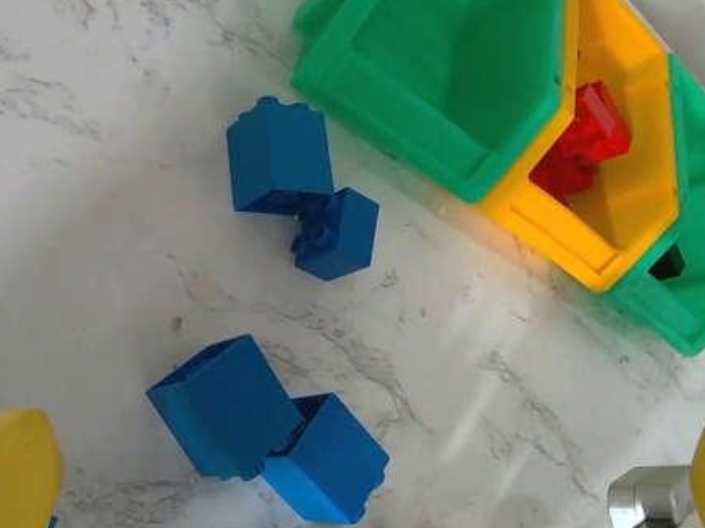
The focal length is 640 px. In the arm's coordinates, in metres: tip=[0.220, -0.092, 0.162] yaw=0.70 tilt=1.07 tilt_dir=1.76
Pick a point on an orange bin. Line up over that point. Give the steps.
Orange bin: pixel (594, 238)
Going straight down, the gripper lands at: (59, 456)
Gap right in the picture ≈ 0.263 m
Gap up in the picture ≈ 0.132 m
Picture right, in the arm's axes = (cos(yaw), sin(yaw)) = (cos(0.70), sin(0.70)) = (0.765, 0.644)
Picture up, in the arm's axes = (-sin(yaw), cos(yaw)) = (-0.644, 0.765)
Move = gap right × picture right + gap up × picture up = 0.263 × (0.765, 0.644) + 0.132 × (-0.644, 0.765) = (0.116, 0.270) m
Target = tip + move = (0.220, -0.092) + (0.116, 0.270) = (0.336, 0.178) m
Distance to move = √(0.116² + 0.270²) = 0.294 m
Lined up before moving (within 0.02 m)? 0.294 ≥ 0.02, so no
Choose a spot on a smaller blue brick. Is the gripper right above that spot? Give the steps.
Smaller blue brick: pixel (329, 472)
Going straight down, the gripper lands at: (59, 456)
Gap right in the picture ≈ 0.085 m
Gap up in the picture ≈ -0.003 m
Picture right, in the arm's axes = (cos(yaw), sin(yaw)) = (cos(0.70), sin(0.70)) = (0.765, 0.644)
Picture up, in the arm's axes = (-sin(yaw), cos(yaw)) = (-0.644, 0.765)
Move = gap right × picture right + gap up × picture up = 0.085 × (0.765, 0.644) + (-0.003) × (-0.644, 0.765) = (0.067, 0.052) m
Target = tip + move = (0.220, -0.092) + (0.067, 0.052) = (0.287, -0.040) m
Distance to move = √(0.067² + 0.052²) = 0.085 m
Lined up (within 0.02 m)? 0.085 ≥ 0.02, so no
